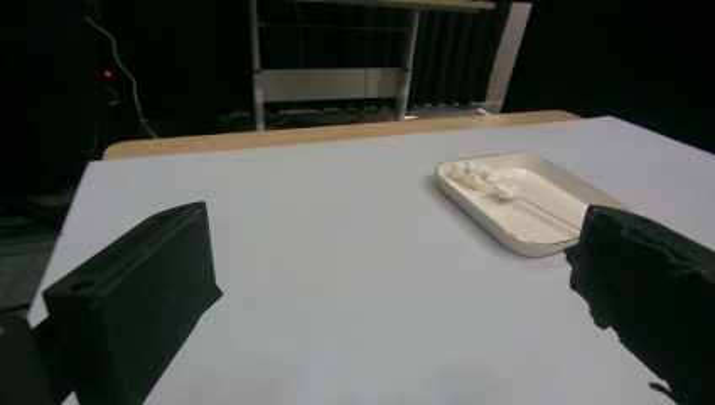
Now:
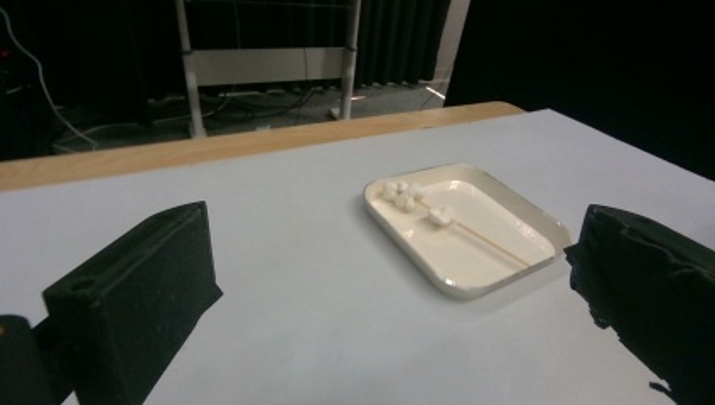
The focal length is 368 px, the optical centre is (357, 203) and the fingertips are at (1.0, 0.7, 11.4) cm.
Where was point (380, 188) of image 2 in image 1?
[448, 168]
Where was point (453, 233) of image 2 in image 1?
[517, 207]
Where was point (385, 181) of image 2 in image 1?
[453, 162]
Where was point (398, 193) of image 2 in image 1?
[466, 172]
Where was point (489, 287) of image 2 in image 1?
[555, 246]
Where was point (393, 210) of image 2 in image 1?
[461, 187]
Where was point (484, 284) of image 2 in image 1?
[551, 242]
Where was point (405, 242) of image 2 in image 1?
[476, 208]
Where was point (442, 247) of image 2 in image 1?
[508, 217]
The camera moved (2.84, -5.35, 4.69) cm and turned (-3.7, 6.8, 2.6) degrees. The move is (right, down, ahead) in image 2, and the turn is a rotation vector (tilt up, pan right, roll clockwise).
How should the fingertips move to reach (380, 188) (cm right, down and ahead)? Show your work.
Same point in image 1: (448, 168)
Lens distortion: small
Corrected for the turn = (448, 168) rotated by (3.7, -6.8, -2.6) degrees = (401, 142)
Disparity in y = 142 - 188 = -46 px
Pixels from centre = 142 - 203 = -61 px
Depth = (focal length × move down - pixels from centre × move ahead) / disparity = (368 × (-5.35) - (-61) × 4.69) / (-46) = (-1968.8 - (-286.09)) / (-46) = -1682.71 / (-46) = 36.6 cm
Right of the camera = (x - centre x) × depth / focal length = (380 - 357) × 36.6 / 368 = 2.3 cm
Down from the camera = (y - centre y) × depth / focal length = (188 - 203) × 36.6 / 368 = -1.5 cm
From the fingertips = (right, down, depth) - fingertips = (2.3, -1.5, 36.6) - (1.0, 0.7, 11.4) = (1.3, -2.2, 25.2) cm
Is that point where the fingertips would close? no
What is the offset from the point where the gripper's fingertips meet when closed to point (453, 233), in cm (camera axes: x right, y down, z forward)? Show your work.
Same point in image 1: (517, 207)
Lens distortion: small
Corrected for the turn = (517, 207) rotated by (3.7, -6.8, -2.6) degrees = (467, 178)
Disparity in y = 178 - 233 = -55 px
Pixels from centre = 178 - 203 = -25 px
Depth = (focal length × move down - pixels from centre × move ahead) / disparity = (368 × (-5.35) - (-25) × 4.69) / (-55) = (-1968.8 - (-117.25)) / (-55) = -1851.55 / (-55) = 33.7 cm
Right of the camera = (x - centre x) × depth / focal length = (453 - 357) × 33.7 / 368 = 8.8 cm
Down from the camera = (y - centre y) × depth / focal length = (233 - 203) × 33.7 / 368 = 2.7 cm
From the fingertips = (right, down, depth) - fingertips = (8.8, 2.7, 33.7) - (1.0, 0.7, 11.4) = (7.8, 2.0, 22.3) cm
Is that point where the fingertips would close? no
